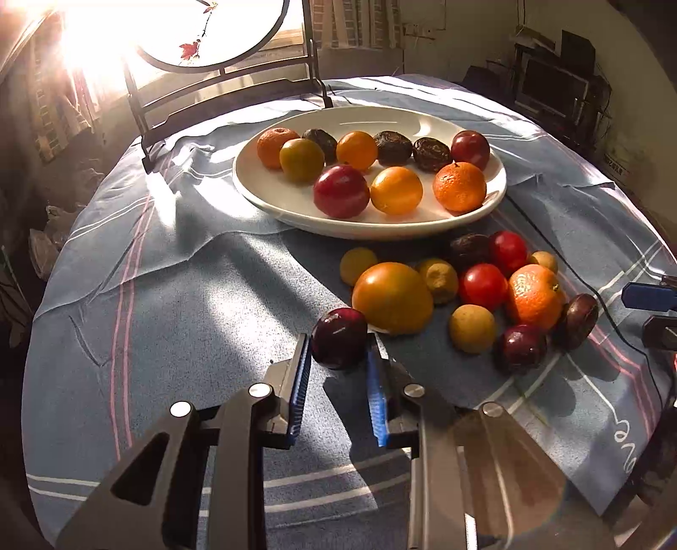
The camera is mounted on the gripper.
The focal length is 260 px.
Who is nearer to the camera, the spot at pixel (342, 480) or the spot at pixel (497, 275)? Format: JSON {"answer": "spot at pixel (342, 480)"}
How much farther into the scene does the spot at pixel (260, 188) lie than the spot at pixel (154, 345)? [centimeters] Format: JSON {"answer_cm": 6.9}
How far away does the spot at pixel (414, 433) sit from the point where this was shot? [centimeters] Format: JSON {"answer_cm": 6.5}
